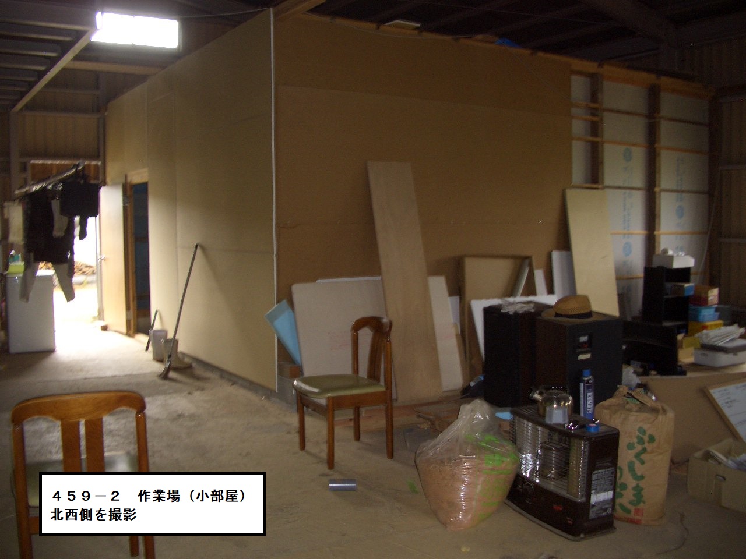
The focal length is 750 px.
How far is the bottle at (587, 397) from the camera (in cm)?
368.0
